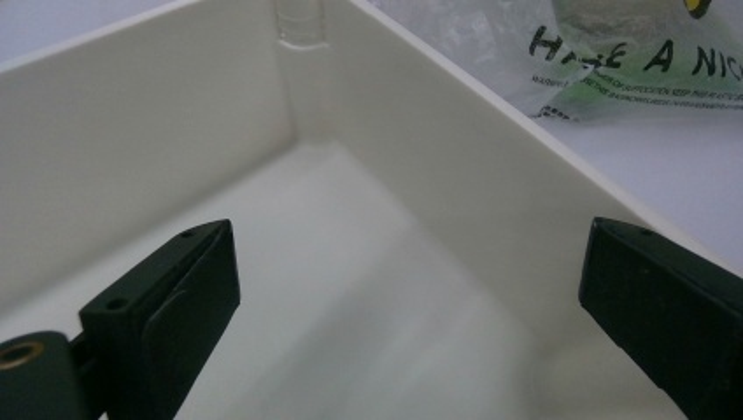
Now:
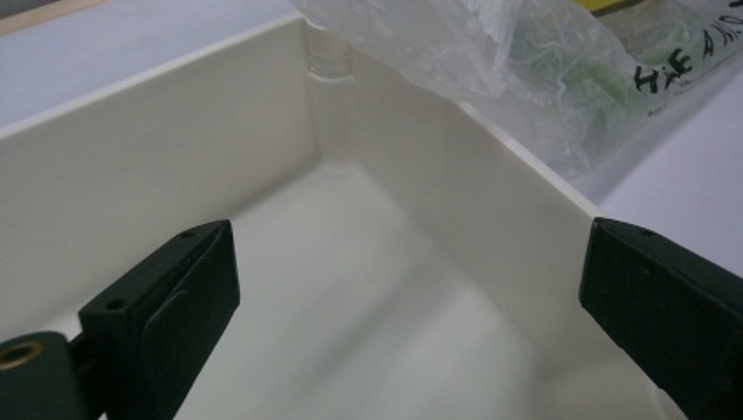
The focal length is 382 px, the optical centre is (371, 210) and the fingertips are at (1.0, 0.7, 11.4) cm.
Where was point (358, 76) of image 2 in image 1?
[333, 43]
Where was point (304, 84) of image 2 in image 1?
[275, 53]
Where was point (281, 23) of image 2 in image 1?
out of view
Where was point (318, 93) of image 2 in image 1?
[290, 63]
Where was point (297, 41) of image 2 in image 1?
[265, 3]
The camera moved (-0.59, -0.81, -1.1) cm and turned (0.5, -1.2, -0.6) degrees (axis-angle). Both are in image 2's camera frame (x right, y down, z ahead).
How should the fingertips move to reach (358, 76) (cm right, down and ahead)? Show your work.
In image 1: (333, 43)
Lens distortion: small
Without the rotation = (333, 43) rotated by (-0.5, 1.2, 0.6) degrees = (343, 47)
Disparity in y = 47 − 76 = -29 px
Pixels from centre = 47 − 210 = -163 px
Depth = (focal length × move down − pixels from centre × move ahead) ÷ disparity = (382 × (-0.81) − (-163) × (-1.1)) ÷ (-29) = (-309.42 − 179.3) ÷ (-29) = -488.72 ÷ (-29) = 16.9 cm
Right of the camera = (x − centre x) × depth ÷ focal length = (358 − 371) × 16.9 ÷ 382 = -0.6 cm
Down from the camera = (y − centre y) × depth ÷ focal length = (76 − 210) × 16.9 ÷ 382 = -5.9 cm
Offset = (right, down, depth) − fingertips = (-0.6, -5.9, 16.9) − (1.0, 0.7, 11.4) = (-1.6, -6.6, 5.5) cm
Would the fingertips close on that exact spot? no
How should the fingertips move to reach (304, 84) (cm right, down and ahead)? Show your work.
In image 1: (275, 53)
Lens distortion: small
Without the rotation = (275, 53) rotated by (-0.5, 1.2, 0.6) degrees = (285, 57)
Disparity in y = 57 − 84 = -27 px
Pixels from centre = 57 − 210 = -153 px
Depth = (focal length × move down − pixels from centre × move ahead) ÷ disparity = (382 × (-0.81) − (-153) × (-1.1)) ÷ (-27) = (-309.42 − 168.3) ÷ (-27) = -477.72 ÷ (-27) = 17.7 cm
Right of the camera = (x − centre x) × depth ÷ focal length = (304 − 371) × 17.7 ÷ 382 = -3.1 cm
Down from the camera = (y − centre y) × depth ÷ focal length = (84 − 210) × 17.7 ÷ 382 = -5.8 cm
Offset = (right, down, depth) − fingertips = (-3.1, -5.8, 17.7) − (1.0, 0.7, 11.4) = (-4.1, -6.5, 6.3) cm
Would the fingertips close on that exact spot? no
